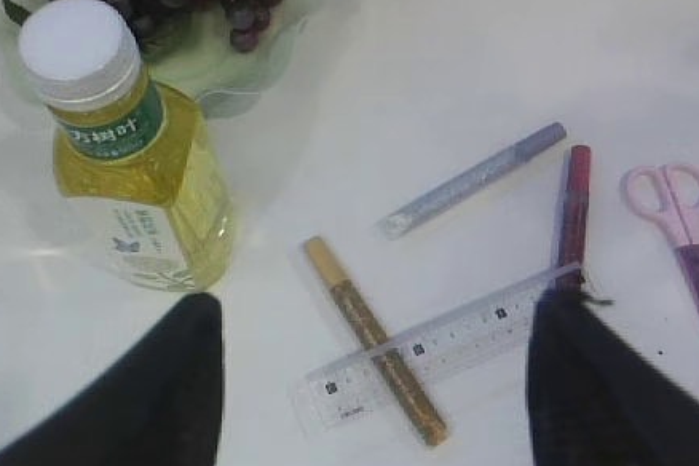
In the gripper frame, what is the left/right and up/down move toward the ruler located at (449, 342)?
Go 4.4 cm to the right and 19.0 cm down.
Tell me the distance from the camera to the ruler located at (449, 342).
Around 43.5 cm.
